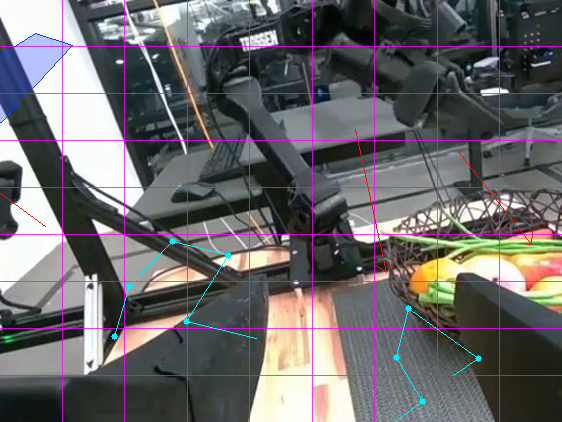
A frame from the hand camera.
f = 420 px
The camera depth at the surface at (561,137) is 329 centimeters.
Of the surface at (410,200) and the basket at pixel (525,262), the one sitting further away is the surface at (410,200).
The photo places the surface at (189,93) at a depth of 363 centimeters.
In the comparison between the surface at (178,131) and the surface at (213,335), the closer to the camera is the surface at (213,335).
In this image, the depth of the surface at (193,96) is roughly 367 centimeters.
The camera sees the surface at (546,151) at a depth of 319 centimeters.
